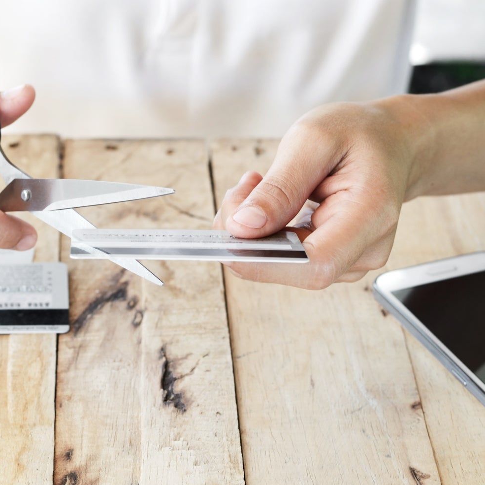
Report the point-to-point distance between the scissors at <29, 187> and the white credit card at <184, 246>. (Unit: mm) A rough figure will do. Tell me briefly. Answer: Somewhere around 72 millimetres.
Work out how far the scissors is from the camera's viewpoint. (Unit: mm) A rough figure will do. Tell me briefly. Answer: Maybe 360 millimetres.
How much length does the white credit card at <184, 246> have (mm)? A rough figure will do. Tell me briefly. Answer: Somewhere around 82 millimetres.
